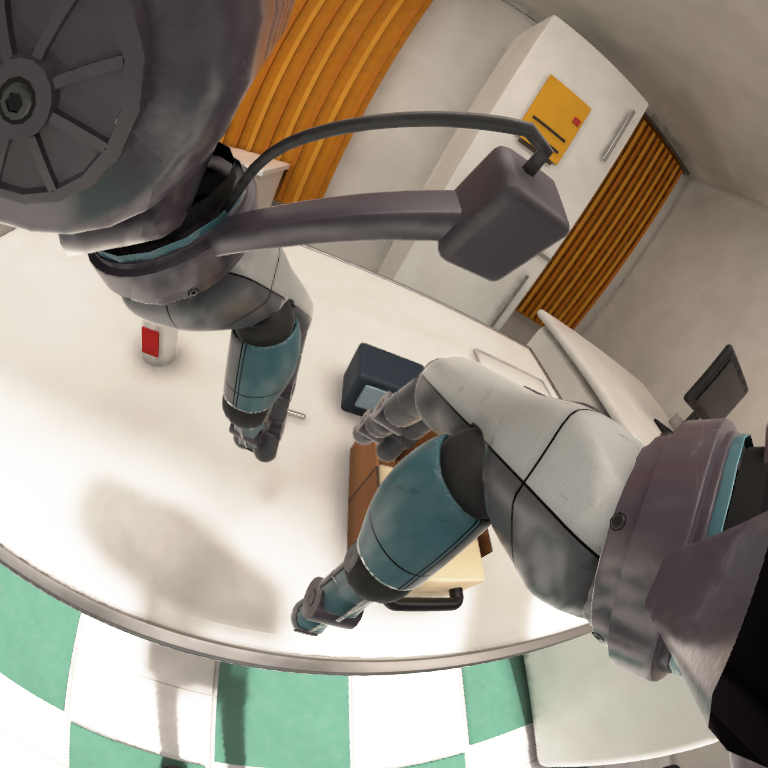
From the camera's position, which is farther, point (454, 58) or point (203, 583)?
point (454, 58)

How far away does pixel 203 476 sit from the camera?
12.60 inches

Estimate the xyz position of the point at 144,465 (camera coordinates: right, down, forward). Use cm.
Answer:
(-26.4, 9.0, 28.9)

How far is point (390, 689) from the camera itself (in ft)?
2.629

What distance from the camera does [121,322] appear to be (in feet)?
1.314

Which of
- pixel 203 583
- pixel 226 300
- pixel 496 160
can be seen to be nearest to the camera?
pixel 496 160

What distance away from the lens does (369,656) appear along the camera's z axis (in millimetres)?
253

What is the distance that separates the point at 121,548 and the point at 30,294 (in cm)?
49.4

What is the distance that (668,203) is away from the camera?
2.071 meters

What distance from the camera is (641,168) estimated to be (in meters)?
1.767

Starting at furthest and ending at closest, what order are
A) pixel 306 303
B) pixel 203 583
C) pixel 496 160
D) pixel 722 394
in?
pixel 722 394, pixel 203 583, pixel 306 303, pixel 496 160

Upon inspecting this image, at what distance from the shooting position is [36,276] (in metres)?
0.346

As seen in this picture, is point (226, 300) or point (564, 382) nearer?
point (226, 300)

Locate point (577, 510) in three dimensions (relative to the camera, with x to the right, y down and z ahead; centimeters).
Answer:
(4.2, 2.7, 5.9)

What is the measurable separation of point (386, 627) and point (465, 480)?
0.305 metres

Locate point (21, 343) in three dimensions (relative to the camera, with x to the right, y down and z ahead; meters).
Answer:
(-0.531, -0.059, 0.266)

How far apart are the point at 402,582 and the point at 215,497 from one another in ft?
0.943

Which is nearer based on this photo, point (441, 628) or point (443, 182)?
point (441, 628)

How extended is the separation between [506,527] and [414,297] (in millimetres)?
982

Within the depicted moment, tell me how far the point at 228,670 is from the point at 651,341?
3510 millimetres

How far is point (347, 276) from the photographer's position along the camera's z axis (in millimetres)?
893

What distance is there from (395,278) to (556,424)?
198.4 cm

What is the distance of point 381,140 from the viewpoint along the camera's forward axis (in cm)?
195.7
